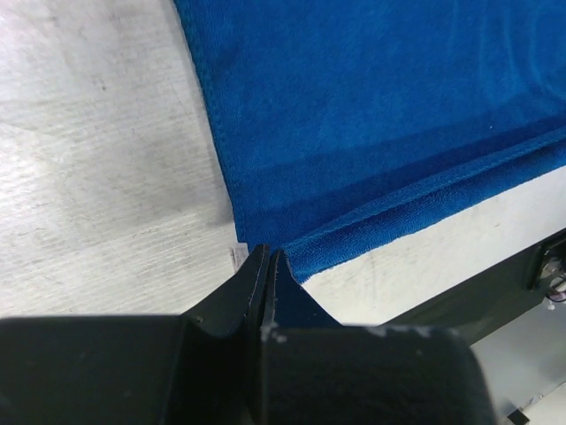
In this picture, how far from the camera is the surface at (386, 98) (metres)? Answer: Roughly 0.194 metres from the viewpoint.
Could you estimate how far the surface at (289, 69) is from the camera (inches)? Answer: Roughly 6.5 inches from the viewpoint.
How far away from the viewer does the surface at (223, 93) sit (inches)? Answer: Roughly 6.2 inches from the viewpoint.
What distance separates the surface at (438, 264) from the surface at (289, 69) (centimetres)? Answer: Close to 22.7 centimetres.
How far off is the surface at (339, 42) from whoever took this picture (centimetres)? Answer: That's 16.9 centimetres.
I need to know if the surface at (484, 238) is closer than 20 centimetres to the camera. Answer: No
